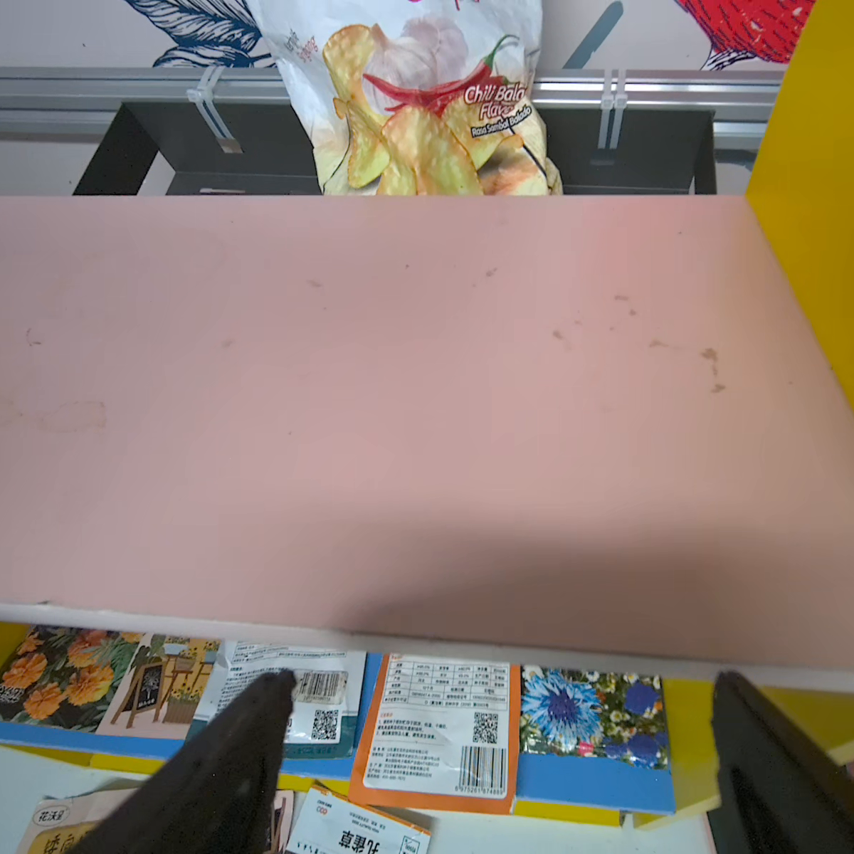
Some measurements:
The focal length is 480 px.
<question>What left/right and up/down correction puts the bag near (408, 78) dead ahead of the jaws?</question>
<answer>4.6 centimetres left / 12.5 centimetres up.</answer>
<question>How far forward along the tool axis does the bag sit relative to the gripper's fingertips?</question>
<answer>Around 22.8 centimetres.</answer>
